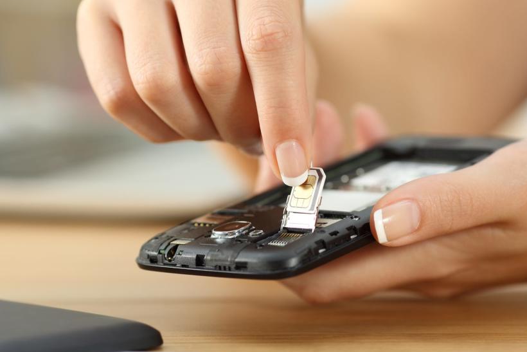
Operator: Actual length of the phone camera lens at 231,229, please. Answer in centimeters.
Robot: 1.2 cm
